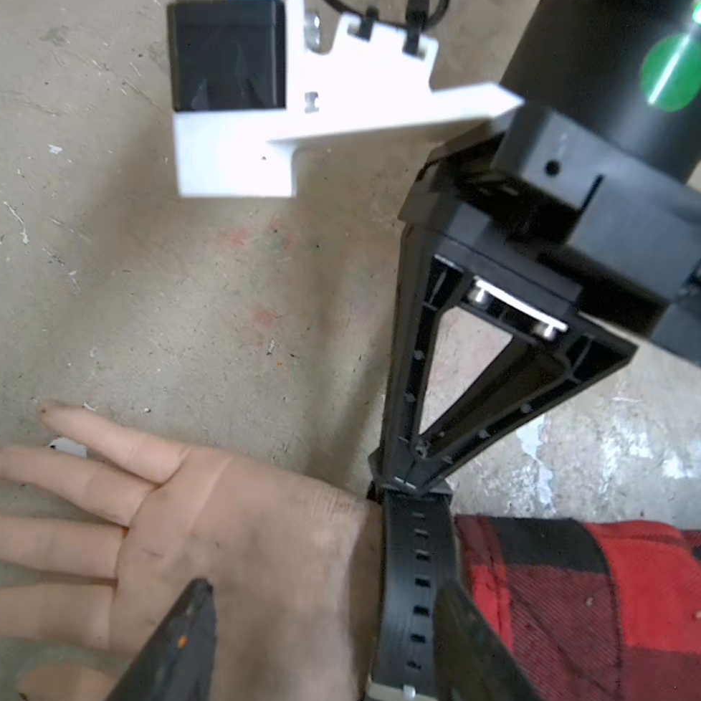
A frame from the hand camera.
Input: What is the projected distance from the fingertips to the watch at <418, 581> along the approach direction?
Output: Still 0.033 m.
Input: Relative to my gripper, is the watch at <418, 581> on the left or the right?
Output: Right, judging by the image.
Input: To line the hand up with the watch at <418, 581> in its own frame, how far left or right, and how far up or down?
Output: Move the gripper 0.026 m right and 0.036 m down.
